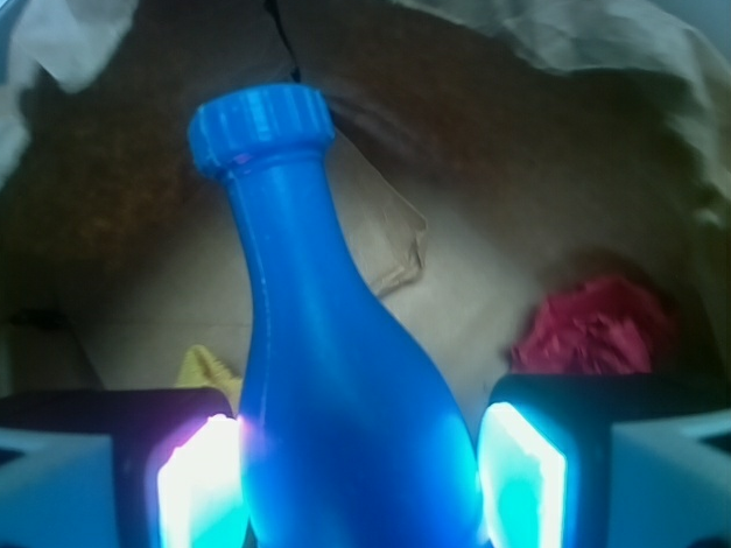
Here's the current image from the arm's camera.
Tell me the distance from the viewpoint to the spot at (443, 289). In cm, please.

About 15.1 centimetres

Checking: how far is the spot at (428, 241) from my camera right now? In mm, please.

About 151 millimetres

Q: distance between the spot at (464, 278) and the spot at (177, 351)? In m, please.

About 0.116 metres

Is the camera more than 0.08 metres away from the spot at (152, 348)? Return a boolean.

True

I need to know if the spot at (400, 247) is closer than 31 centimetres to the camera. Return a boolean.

True

